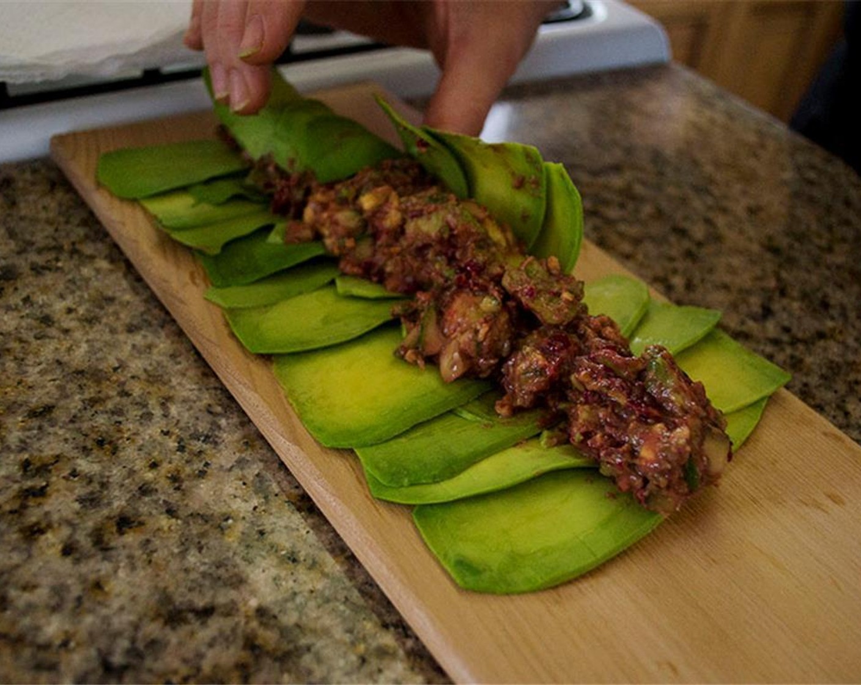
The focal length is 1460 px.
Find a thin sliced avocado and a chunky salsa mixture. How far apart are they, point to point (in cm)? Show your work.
Thin sliced avocado: at (534, 531), depth ≈ 38.6 cm
Chunky salsa mixture: at (512, 325), depth ≈ 43.4 cm
Difference in the image plane ≈ 5.5 cm
Depth difference = 43.4 - 38.6 = 4.8 cm
Straight-line distance = √(difference in the image plane² + depth difference²) = √(5.5² + 4.8²) = 7.3 cm
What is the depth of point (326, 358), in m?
0.436
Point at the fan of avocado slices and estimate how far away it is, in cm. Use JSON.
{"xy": [356, 334], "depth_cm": 44.0}
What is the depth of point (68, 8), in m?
0.528
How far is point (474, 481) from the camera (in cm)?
39.4
